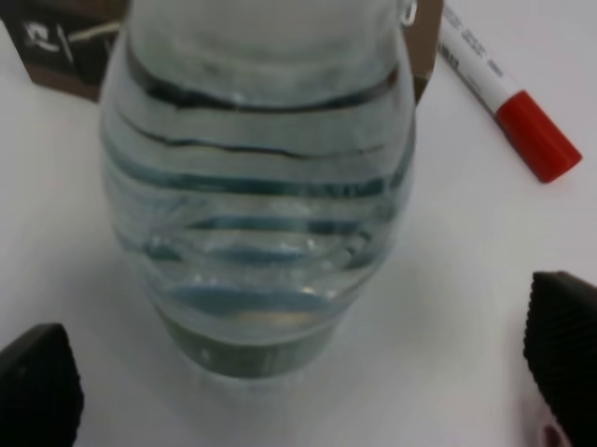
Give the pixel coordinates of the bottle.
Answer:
(262, 186)

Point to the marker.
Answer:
(508,93)

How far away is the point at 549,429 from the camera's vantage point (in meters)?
0.182
